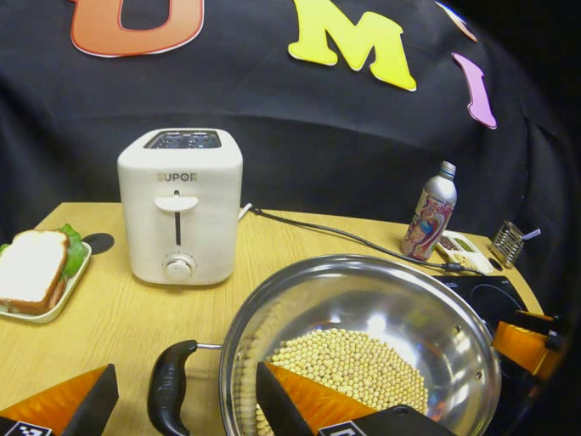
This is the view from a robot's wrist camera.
<question>I want to know how far the toaster located at (179, 201) is from the camera. I need it in mm. Answer in JSON.</question>
<answer>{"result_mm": 217}</answer>
<question>Between the toaster located at (179, 201) and the pot located at (360, 362), what's the distance in mm? Answer in JSON.</question>
<answer>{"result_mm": 238}</answer>
<question>Depth comparison between the surface at (31, 110) and the pot located at (360, 362): which is farther? Answer in JSON.</question>
<answer>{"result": "surface at (31, 110)"}</answer>
<question>distance camera the table located at (93, 338)
I need it in mm. Answer in JSON.</question>
<answer>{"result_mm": 172}</answer>
